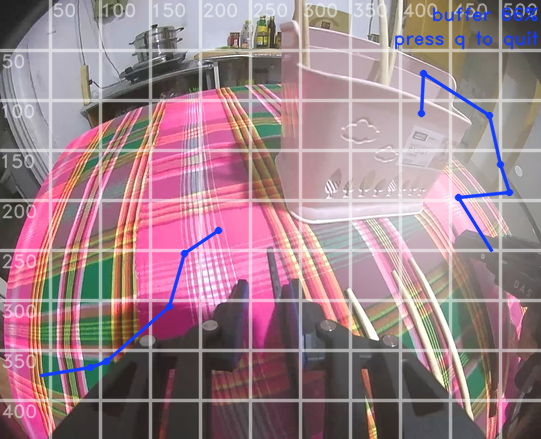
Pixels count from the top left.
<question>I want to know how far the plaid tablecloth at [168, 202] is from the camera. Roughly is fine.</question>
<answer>17 centimetres</answer>
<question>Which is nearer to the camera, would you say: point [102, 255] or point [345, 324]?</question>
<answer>point [345, 324]</answer>
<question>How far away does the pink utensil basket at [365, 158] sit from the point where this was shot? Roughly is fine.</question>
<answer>12 centimetres</answer>
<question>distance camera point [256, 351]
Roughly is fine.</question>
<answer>11 centimetres</answer>
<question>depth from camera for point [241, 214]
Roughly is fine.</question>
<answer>16 centimetres</answer>
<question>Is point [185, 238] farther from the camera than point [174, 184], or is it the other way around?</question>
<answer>point [174, 184]</answer>
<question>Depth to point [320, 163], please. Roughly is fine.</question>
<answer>12 centimetres</answer>
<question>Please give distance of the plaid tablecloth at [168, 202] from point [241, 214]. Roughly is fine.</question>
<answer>7 centimetres</answer>
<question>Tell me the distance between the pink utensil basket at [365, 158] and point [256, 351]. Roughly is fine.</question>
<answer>13 centimetres</answer>
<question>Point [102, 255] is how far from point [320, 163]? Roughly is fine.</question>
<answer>18 centimetres</answer>
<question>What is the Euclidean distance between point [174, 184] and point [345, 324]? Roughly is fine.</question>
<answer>19 centimetres</answer>
